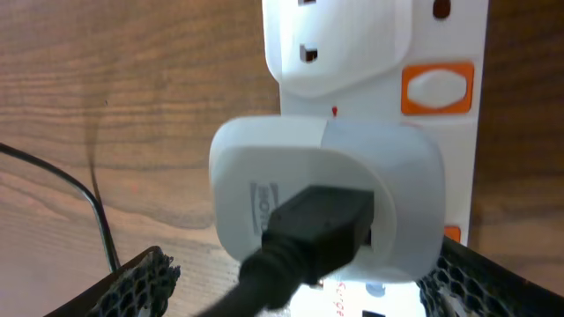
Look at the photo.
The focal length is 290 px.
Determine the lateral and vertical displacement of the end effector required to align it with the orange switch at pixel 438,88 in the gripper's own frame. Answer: 4.9 cm to the right and 5.4 cm up
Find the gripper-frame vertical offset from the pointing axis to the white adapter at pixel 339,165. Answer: 4.1 cm up
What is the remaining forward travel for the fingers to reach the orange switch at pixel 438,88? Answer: 1.8 cm
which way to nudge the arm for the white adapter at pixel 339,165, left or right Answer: Right
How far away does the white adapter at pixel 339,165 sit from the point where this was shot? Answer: 6.9 cm
